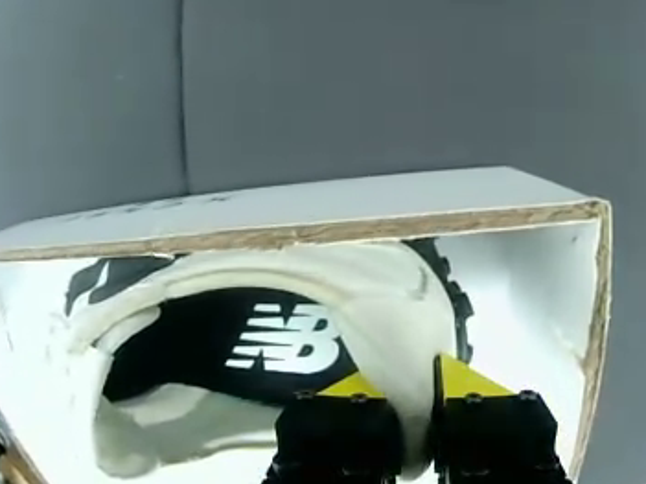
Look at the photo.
Estimate the camera's range to the surface at x=422, y=131. 18.2 centimeters.
Give me the depth of the surface at x=275, y=269. 11.5 centimeters.
Could you tell me how far apart the surface at x=196, y=46 and the surface at x=422, y=131 really are? 13.8 centimeters.
So how far away from us is the surface at x=361, y=416 in this picture? 8.6 centimeters.
The surface at x=523, y=118 — depth? 16.9 centimeters.
What's the distance from my viewpoint to the surface at x=271, y=179? 20.3 centimeters.
